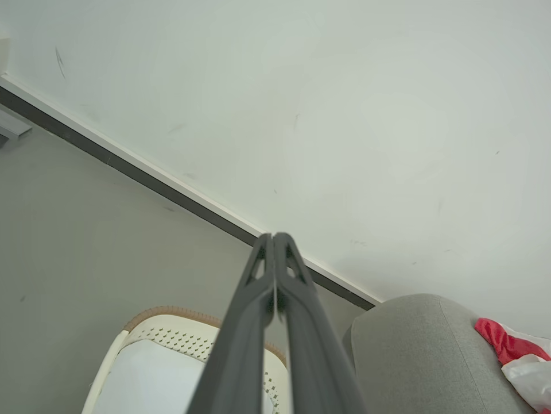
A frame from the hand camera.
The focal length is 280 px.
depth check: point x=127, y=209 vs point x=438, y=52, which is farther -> Point x=127, y=209.
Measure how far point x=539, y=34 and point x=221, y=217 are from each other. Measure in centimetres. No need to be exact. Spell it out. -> Seventy-seven centimetres.
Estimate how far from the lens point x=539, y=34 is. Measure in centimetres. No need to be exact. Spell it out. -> Fifty-one centimetres.
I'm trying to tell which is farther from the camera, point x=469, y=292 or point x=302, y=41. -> Point x=469, y=292.
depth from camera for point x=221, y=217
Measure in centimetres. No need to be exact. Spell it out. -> Seventy-eight centimetres.
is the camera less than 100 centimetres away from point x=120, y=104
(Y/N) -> Y.
